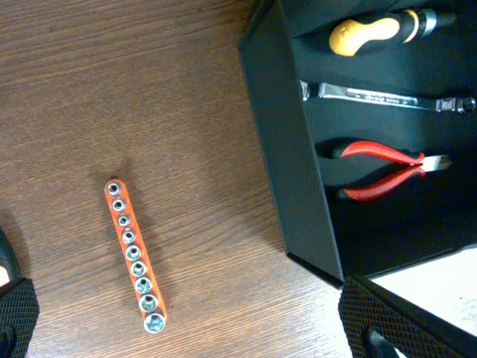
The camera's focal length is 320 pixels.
- In the camera's view, which direction should the gripper travel to reach the orange socket rail near (136, 253), left or right?
- left
- Seen from the camera, does reaching the silver wrench near (384, 97) from its left put the hand between the orange socket rail near (136, 253) and the silver wrench near (384, 97)?
- yes
- Treating the image as a 2D array with row 0 at the bottom, is the yellow-handled screwdriver near (374, 29) in a lower-numbered row than the silver wrench near (384, 97)?
- no
- Starting a slow downward pan at the top of the picture, which would a viewer see before the other: the orange socket rail near (136, 253) or the silver wrench near (384, 97)?
- the silver wrench
- Compared with the left side of the image, does the right side show less or more of the silver wrench near (384, 97)?
- more
- Which side of the yellow-handled screwdriver near (374, 29) is its far side from the gripper, right or left, as the camera sees it?
- right
